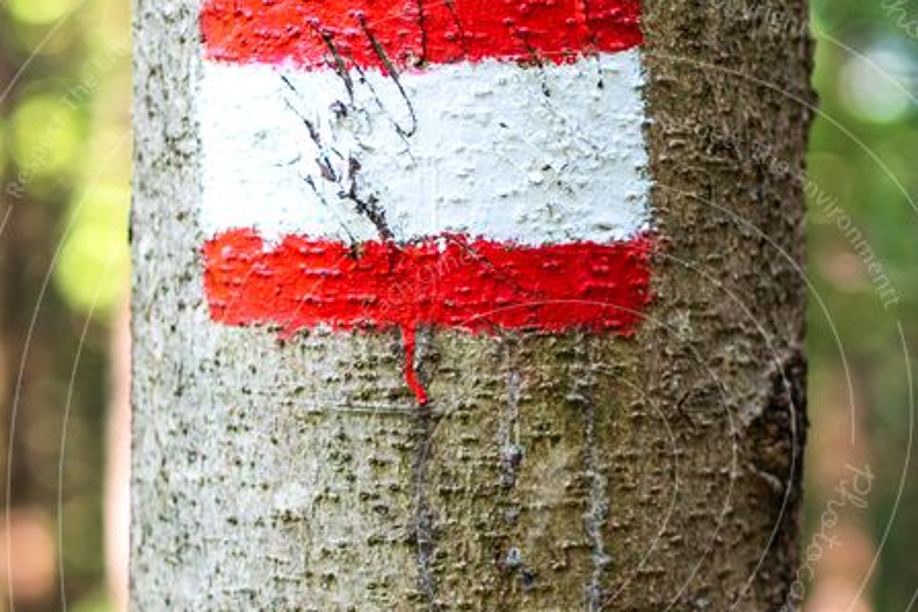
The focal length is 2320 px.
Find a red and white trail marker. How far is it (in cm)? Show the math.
Position in the image: (428, 150)
Opposite edges: (206, 146), (645, 155)
Size in the image = sqrt((645 - 206)**2 + (155 - 146)**2) = 439 px
Real size ~ 14.5 cm
Distance from the camera = focal length * real size / size in the image = 2320 * 14.5 / 439 = 76.6 cm
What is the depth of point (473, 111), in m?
0.761
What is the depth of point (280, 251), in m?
0.775
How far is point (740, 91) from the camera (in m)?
0.801
